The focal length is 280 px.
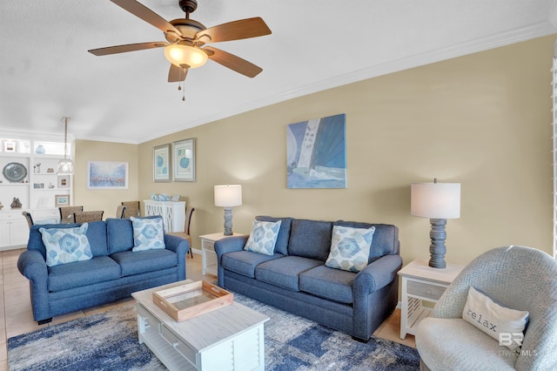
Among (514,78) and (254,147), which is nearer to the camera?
(514,78)

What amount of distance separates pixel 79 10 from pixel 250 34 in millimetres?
1248

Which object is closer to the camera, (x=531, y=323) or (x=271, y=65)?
(x=531, y=323)

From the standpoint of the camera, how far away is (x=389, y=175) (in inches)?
119

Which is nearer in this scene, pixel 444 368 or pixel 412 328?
pixel 444 368

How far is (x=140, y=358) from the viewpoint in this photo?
2170 millimetres

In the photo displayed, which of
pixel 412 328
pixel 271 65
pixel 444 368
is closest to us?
pixel 444 368

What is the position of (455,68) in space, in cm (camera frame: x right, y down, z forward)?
(164, -108, 262)

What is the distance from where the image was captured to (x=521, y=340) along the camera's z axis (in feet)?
4.76

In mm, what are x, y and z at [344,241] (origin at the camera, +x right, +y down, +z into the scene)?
(659, 563, 2846)

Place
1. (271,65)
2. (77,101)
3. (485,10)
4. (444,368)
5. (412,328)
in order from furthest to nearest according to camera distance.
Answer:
(77,101) > (271,65) > (412,328) > (485,10) > (444,368)

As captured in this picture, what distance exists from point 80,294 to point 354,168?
3.22 metres

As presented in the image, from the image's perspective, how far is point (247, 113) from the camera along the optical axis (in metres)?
4.48

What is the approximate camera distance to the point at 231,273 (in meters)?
3.44

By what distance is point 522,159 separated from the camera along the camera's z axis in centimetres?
232

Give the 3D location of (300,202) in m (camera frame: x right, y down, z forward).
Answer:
(0.30, 0.23, 3.79)

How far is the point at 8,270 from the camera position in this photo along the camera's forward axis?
4531 millimetres

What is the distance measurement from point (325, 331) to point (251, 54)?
2.64 metres

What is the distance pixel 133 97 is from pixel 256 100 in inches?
66.6

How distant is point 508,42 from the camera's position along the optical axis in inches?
92.7

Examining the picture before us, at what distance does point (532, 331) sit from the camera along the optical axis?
1421mm

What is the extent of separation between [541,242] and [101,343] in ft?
12.1

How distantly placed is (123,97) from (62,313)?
2696 mm
